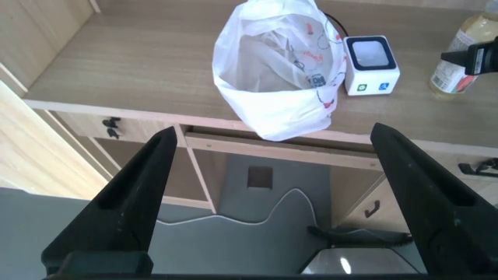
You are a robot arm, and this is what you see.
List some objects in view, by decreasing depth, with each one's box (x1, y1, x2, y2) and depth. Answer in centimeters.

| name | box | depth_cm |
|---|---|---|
| white plastic bag | [212, 0, 345, 141] | 55.6 |
| clear plastic bottle | [429, 0, 498, 100] | 50.0 |

